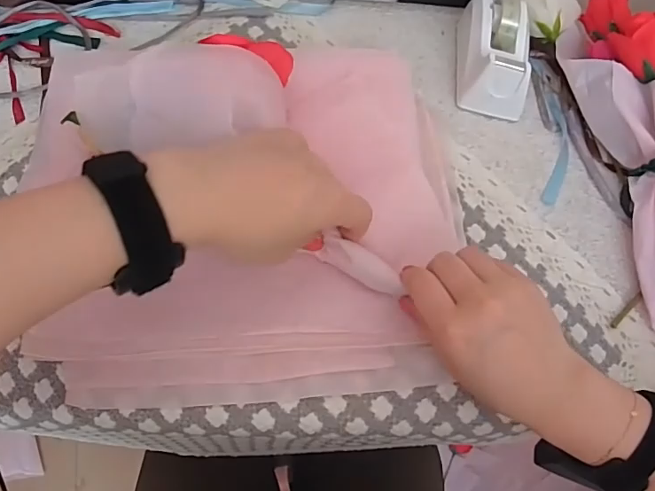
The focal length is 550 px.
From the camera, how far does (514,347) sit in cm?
27.7

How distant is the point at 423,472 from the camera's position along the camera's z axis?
25.46 inches

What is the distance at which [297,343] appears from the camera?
33.3 cm

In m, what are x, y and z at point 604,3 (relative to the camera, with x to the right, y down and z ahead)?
(0.264, -0.234, 0.439)

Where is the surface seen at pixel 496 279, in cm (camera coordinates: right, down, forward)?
(9.4, 1.9, 29.7)

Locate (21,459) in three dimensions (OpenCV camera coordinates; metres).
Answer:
(-0.661, 0.455, 0.976)

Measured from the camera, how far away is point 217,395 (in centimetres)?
31.8

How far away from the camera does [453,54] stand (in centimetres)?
45.9

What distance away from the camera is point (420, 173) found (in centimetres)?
38.0

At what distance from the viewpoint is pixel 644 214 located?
0.38 metres

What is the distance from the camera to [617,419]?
269mm

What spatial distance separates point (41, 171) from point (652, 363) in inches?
18.80

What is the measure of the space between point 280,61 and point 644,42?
0.990 feet

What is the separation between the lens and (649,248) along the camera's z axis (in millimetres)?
371
